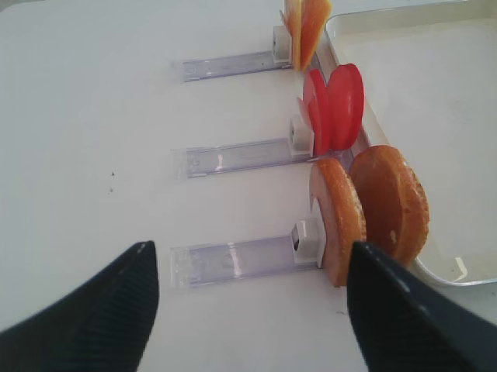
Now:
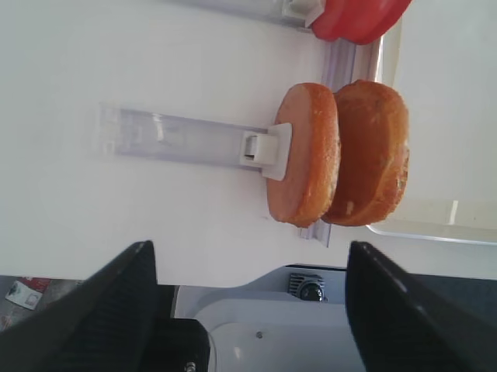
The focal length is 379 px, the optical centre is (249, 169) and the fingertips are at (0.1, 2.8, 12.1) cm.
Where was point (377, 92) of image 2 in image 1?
[370, 151]
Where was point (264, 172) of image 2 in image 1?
[318, 260]
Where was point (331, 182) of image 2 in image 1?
[355, 203]
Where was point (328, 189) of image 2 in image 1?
[354, 208]
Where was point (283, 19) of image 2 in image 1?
[293, 159]
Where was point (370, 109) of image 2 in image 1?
[370, 162]
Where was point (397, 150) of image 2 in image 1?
[399, 168]
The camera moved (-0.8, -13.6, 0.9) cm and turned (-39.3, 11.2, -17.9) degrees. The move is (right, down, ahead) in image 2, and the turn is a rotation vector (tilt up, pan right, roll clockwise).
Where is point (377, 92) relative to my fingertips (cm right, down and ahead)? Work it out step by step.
Same point in image 1: (370, 151)
Lens distortion: small
Without the rotation = (370, 151) rotated by (39.3, -11.2, 17.9) degrees = (360, -115)
Shift in y = -115 − 92 = -207 px
Pixels from centre = -115 − 169 = -284 px
Depth = (focal length × move down − pixels from centre × move ahead) / shift = (379 × (-13.6) − (-284) × 0.9) / (-207) = (-5154.4 − (-255.6)) / (-207) = -4898.8 / (-207) = 23.7 cm
Right of the camera = (x − centre x) × depth / focal length = (377 − 249) × 23.7 / 379 = 8.0 cm
Down from the camera = (y − centre y) × depth / focal length = (92 − 169) × 23.7 / 379 = -4.8 cm
Offset = (right, down, depth) − fingertips = (8.0, -4.8, 23.7) − (0.1, 2.8, 12.1) = (7.9, -7.6, 11.6) cm
Is that point where the fingertips would close? no
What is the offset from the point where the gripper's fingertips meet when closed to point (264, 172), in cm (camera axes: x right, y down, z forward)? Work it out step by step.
Same point in image 1: (318, 260)
Lens distortion: small
Without the rotation = (318, 260) rotated by (39.3, -11.2, 17.9) degrees = (254, -4)
Shift in y = -4 − 172 = -176 px
Pixels from centre = -4 − 169 = -173 px
Depth = (focal length × move down − pixels from centre × move ahead) / shift = (379 × (-13.6) − (-173) × 0.9) / (-176) = (-5154.4 − (-155.7)) / (-176) = -4998.7 / (-176) = 28.4 cm
Right of the camera = (x − centre x) × depth / focal length = (264 − 249) × 28.4 / 379 = 1.1 cm
Down from the camera = (y − centre y) × depth / focal length = (172 − 169) × 28.4 / 379 = 0.2 cm
Offset = (right, down, depth) − fingertips = (1.1, 0.2, 28.4) − (0.1, 2.8, 12.1) = (1.0, -2.6, 16.3) cm
Is that point where the fingertips would close? no
